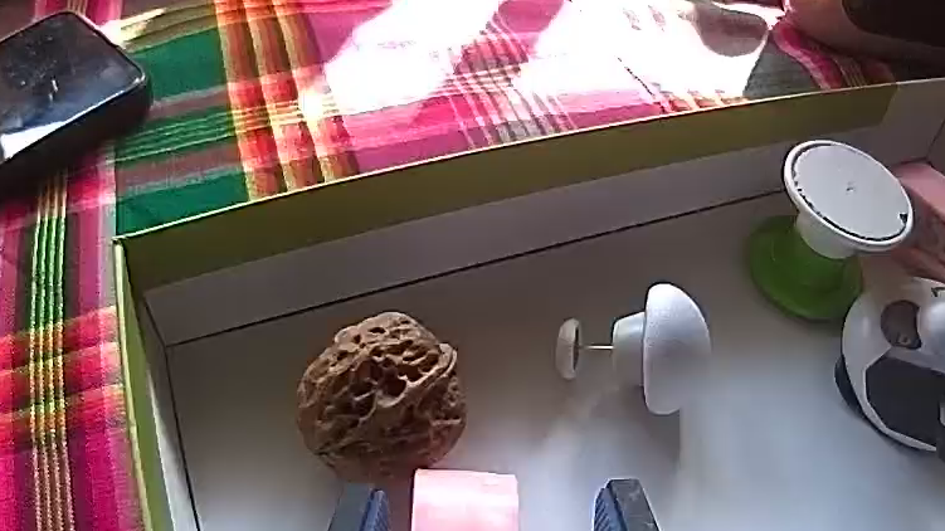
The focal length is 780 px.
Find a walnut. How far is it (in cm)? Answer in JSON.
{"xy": [379, 396], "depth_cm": 13.1}
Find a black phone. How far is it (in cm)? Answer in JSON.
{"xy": [1, 118], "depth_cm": 19.3}
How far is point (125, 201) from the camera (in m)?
0.189
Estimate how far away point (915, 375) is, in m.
0.139
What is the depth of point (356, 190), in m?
0.152
